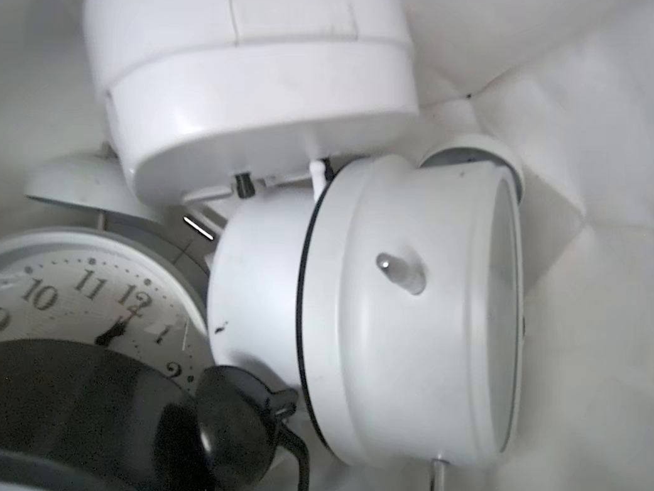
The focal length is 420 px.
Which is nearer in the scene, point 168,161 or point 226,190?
point 168,161

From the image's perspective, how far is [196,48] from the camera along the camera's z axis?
0.107 m

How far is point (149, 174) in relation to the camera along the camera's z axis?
12.2cm

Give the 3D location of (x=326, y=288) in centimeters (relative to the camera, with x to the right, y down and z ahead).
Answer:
(0.0, 1.3, 12.9)

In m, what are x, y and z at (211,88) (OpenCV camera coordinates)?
(-0.027, -0.035, 0.108)

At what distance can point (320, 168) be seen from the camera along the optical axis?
0.146m

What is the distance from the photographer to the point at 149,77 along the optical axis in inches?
4.25

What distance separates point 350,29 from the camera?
0.379ft

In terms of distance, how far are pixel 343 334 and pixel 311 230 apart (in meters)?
0.033

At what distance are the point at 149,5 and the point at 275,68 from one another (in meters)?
0.031

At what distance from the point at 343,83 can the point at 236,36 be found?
2.8 cm

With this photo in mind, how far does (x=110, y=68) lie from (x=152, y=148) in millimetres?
20

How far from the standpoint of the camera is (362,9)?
11.7 cm

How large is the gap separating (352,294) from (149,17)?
0.082 metres

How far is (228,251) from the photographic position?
152 millimetres

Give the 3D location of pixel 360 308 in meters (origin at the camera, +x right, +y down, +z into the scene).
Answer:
(0.011, 0.018, 0.125)

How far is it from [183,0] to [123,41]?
17 mm

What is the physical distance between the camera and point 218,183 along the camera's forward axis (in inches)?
5.82

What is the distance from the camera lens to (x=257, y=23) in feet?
0.356
